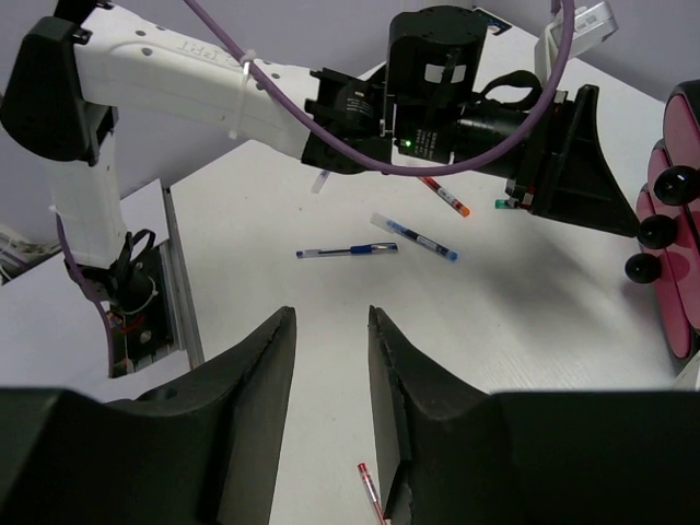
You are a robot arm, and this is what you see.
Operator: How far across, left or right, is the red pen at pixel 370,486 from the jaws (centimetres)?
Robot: right: 2.6 centimetres
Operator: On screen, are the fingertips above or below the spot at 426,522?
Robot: above
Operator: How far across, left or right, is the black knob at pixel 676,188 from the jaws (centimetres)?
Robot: right: 25.0 centimetres
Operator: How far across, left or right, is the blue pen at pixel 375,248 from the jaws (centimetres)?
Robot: right: 3.8 centimetres
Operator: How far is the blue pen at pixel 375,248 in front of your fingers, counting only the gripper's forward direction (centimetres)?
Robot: about 30.6 centimetres
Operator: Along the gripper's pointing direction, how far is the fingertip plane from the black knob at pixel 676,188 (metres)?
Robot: about 0.167 metres
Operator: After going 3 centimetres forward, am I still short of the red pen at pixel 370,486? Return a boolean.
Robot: false
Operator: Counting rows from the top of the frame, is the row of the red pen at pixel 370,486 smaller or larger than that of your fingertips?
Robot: larger
